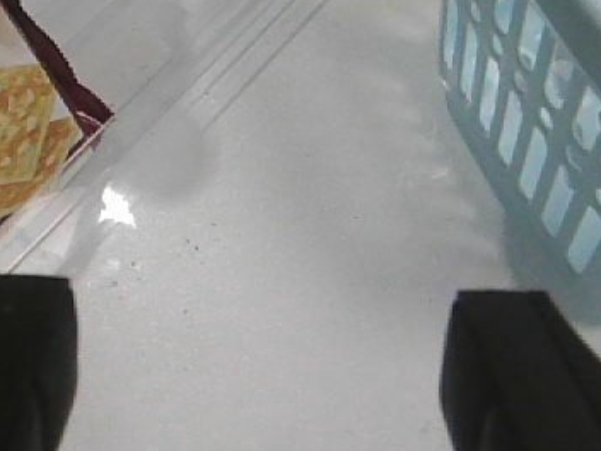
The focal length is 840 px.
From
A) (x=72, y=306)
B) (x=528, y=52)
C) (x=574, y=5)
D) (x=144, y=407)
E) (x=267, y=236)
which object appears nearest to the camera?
(x=72, y=306)

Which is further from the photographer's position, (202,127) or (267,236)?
(202,127)

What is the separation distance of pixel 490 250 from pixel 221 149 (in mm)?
141

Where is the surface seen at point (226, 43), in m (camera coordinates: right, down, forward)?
(-0.041, -0.100, 0.455)

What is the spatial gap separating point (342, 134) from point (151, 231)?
10.9 centimetres

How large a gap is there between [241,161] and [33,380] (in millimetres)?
331

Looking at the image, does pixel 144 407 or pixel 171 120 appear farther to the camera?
pixel 171 120

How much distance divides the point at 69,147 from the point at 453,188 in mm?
186

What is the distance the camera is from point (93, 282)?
1.276 feet

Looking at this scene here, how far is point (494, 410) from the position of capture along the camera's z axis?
93 mm

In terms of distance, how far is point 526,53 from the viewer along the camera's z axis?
31.6cm

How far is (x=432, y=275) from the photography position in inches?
15.41

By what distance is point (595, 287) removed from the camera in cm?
35.4

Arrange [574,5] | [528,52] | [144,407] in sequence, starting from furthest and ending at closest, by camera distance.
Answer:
[144,407]
[528,52]
[574,5]

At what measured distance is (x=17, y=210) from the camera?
1.250ft

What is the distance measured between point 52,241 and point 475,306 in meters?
0.321

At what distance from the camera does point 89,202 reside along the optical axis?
0.408 metres

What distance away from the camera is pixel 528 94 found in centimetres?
32.4

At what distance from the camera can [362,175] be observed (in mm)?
416

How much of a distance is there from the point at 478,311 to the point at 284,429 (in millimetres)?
265

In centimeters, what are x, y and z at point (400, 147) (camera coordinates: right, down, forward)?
(5.0, -3.9, 42.3)

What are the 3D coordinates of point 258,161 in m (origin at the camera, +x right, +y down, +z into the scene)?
(-0.021, -0.032, 0.420)

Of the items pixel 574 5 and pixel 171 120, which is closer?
pixel 574 5
